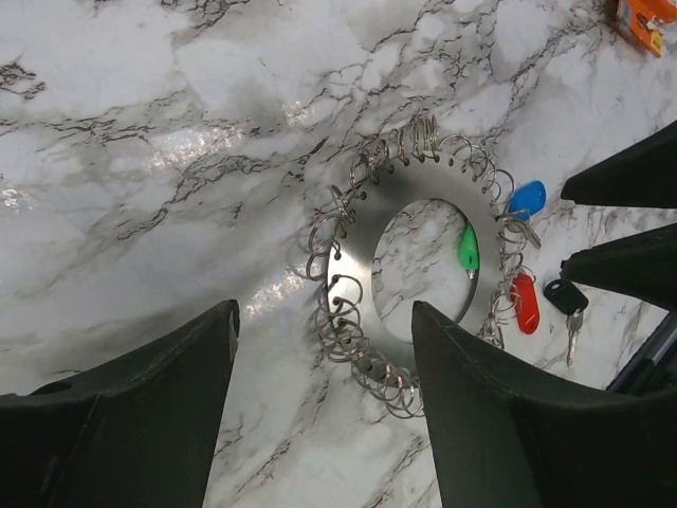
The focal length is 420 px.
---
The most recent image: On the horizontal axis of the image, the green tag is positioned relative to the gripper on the right.
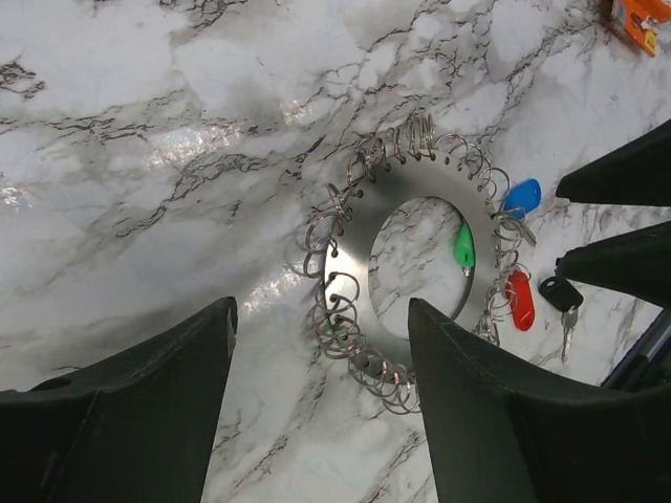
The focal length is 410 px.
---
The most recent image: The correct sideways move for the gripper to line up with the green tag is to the right.
